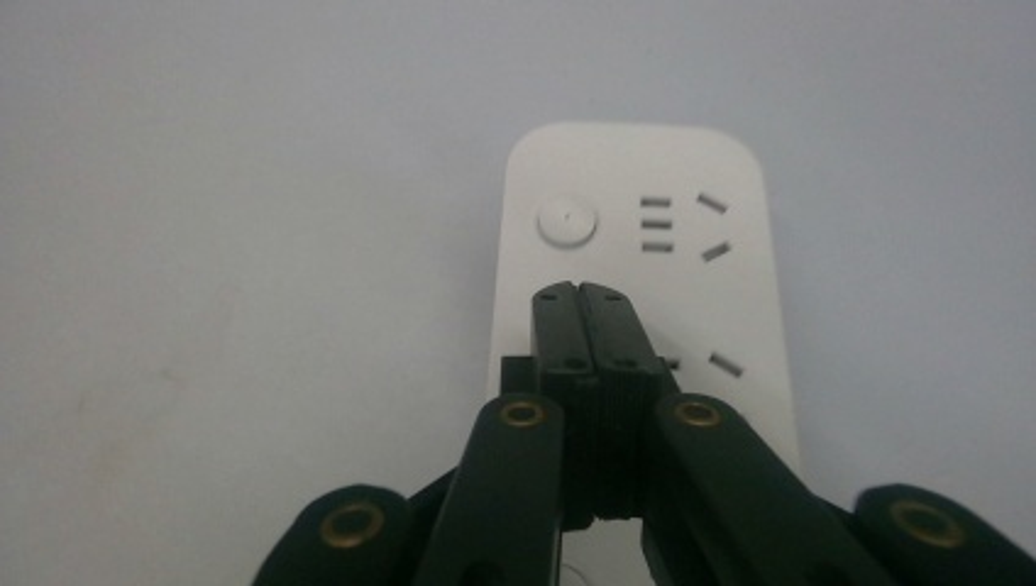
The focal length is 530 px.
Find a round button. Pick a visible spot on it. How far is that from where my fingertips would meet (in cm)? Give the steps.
Where the fingertips would meet: pixel (558, 333), depth ≈ 11.2 cm
Round button: pixel (565, 223), depth ≈ 12.8 cm
Ahead = object depth − fingertip depth = 12.8 − 11.2 = 1.6 cm
Right of the fingertips ≈ 0.3 cm
Down from the fingertips ≈ -2.5 cm
Total distance = √(ahead² + right² + down²) = √(1.6² + 0.3² + (-2.5)²) = 3.0 cm
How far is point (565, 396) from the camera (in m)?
0.073
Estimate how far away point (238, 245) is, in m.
0.165
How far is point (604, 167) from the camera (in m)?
0.135
